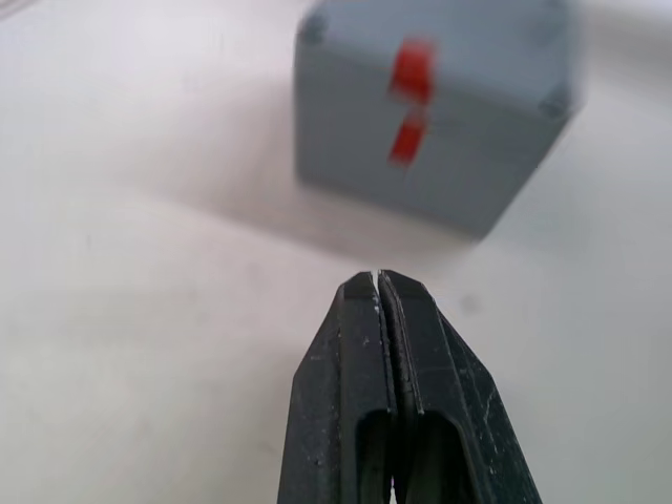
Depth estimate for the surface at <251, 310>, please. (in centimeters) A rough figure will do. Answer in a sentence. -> The camera is separated from the surface at <251, 310> by 12 centimeters.
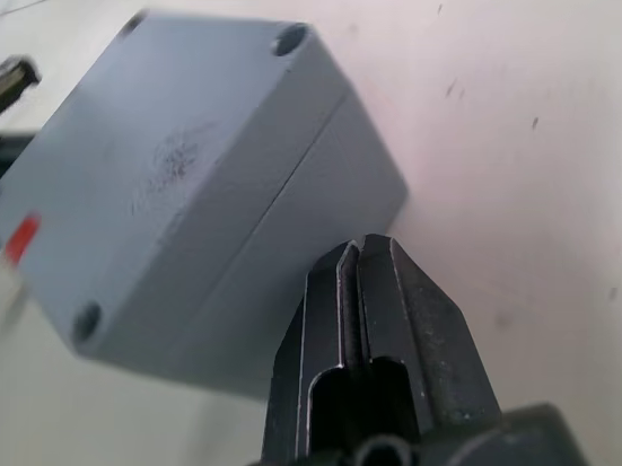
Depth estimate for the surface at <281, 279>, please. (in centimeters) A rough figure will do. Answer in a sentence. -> The camera is separated from the surface at <281, 279> by 9 centimeters.
